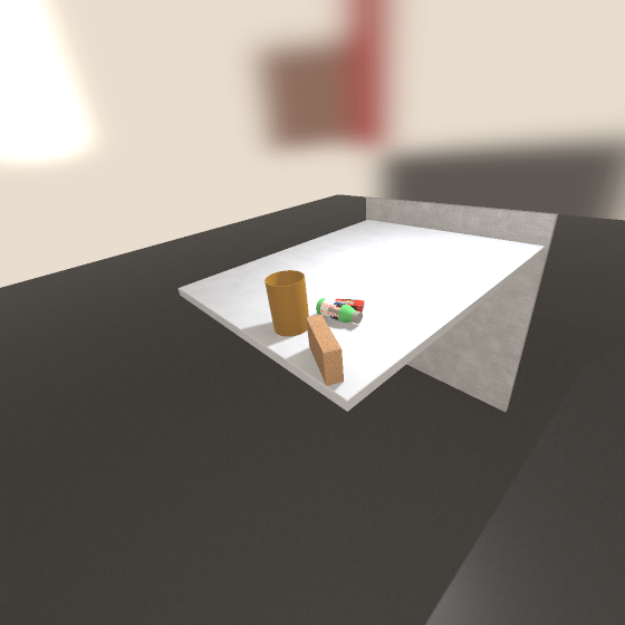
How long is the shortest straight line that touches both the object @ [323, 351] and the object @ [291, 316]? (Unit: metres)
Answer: 0.061 m.
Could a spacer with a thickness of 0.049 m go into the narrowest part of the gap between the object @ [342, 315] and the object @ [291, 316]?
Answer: No.
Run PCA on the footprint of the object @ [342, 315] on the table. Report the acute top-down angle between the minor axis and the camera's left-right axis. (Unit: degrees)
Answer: 47 deg.
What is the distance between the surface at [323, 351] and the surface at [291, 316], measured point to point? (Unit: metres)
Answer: 0.198 m.
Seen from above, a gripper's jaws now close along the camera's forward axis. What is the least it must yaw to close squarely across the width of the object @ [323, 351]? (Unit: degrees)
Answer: 76 deg.
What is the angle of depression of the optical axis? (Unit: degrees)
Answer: 29 deg.
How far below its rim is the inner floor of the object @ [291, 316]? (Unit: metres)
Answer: 0.133 m.
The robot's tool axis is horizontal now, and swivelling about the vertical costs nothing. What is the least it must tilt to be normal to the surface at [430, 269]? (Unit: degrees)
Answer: 90 deg.
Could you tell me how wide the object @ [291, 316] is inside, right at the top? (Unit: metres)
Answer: 0.092 m.
